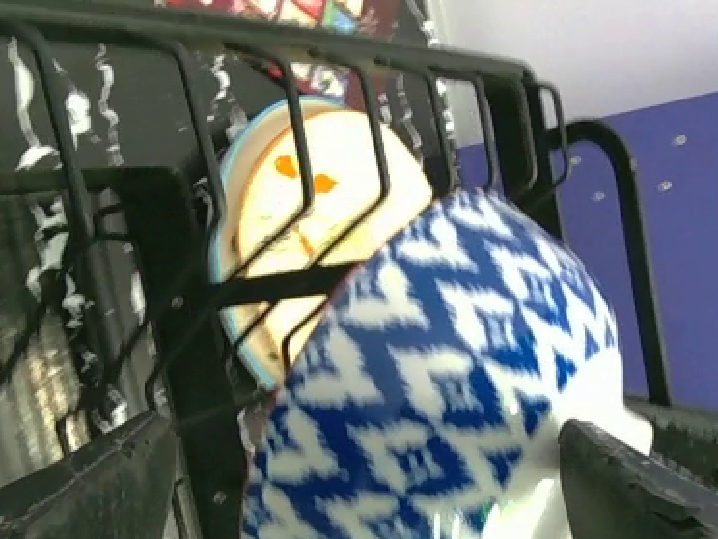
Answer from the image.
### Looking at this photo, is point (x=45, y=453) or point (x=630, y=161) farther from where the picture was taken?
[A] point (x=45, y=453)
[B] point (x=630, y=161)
[A] point (x=45, y=453)

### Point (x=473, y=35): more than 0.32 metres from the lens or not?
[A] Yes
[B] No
[A] Yes

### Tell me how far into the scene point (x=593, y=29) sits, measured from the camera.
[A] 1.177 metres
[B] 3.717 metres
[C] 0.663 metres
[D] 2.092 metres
[C] 0.663 metres

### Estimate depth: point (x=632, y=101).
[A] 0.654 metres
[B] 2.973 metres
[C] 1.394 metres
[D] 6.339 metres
[A] 0.654 metres

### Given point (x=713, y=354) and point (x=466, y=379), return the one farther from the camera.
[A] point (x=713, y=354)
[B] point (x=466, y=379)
[A] point (x=713, y=354)

